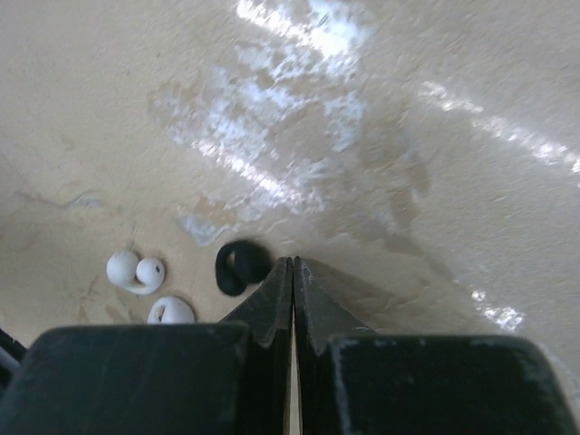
Not the length, the width: how wide is the small black earbud at x=237, y=266, in centimetres? Format: JSON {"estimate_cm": 2.7}
i need the depth for the small black earbud at x=237, y=266
(in centimetres) Format: JSON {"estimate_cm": 15.4}
